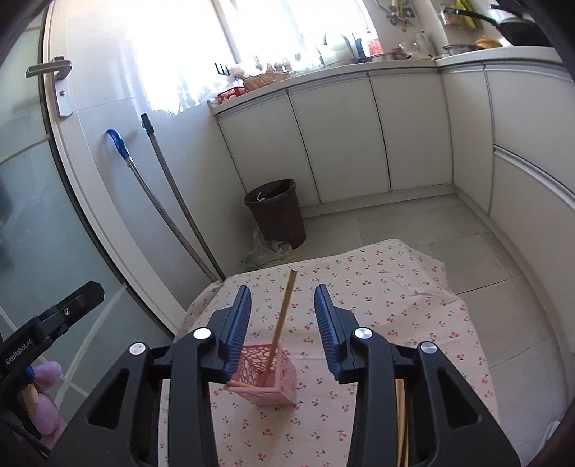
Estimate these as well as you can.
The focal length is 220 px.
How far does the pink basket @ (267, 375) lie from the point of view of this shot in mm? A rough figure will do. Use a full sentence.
The pink basket @ (267, 375) sits 323 mm from the camera.
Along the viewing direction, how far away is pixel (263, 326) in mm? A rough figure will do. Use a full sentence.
Pixel (263, 326) has a depth from the camera of 424 mm.
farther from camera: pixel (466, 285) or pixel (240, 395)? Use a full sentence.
Seen from the camera, of pixel (466, 285) and pixel (240, 395) the further one is pixel (466, 285).
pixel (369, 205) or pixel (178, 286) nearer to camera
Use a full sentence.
Comparing pixel (369, 205) with pixel (178, 286), the nearer to the camera is pixel (178, 286).
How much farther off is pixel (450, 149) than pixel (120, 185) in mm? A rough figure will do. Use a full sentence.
The camera's distance to pixel (450, 149) is greater than its distance to pixel (120, 185) by 379 mm.
